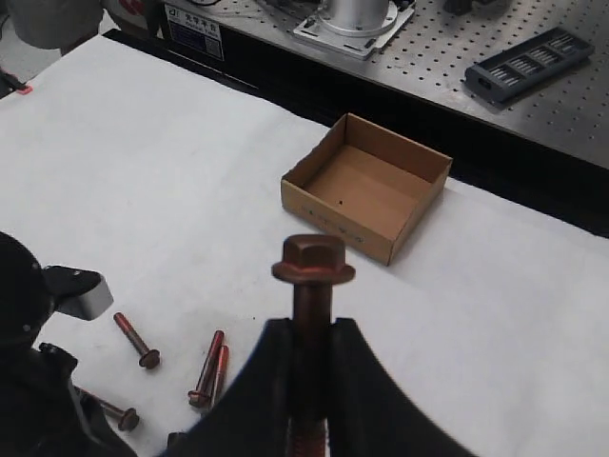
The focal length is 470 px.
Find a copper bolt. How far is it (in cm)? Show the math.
Pixel: (197, 397)
Edges: (194, 405), (224, 337)
Apparent size = √((224 - 194)² + (405 - 337)²) = 74 px
Actual size ≈ 6.9 cm
Depth = focal length × actual size / apparent size = 470 × 6.9 / 74 = 43.8 cm
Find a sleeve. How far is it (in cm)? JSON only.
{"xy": [32, 19], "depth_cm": 107.2}
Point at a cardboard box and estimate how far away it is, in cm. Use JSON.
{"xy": [368, 181], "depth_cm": 59.6}
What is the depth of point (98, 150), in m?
0.635
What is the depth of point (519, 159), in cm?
59.7
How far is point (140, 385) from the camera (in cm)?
44.7
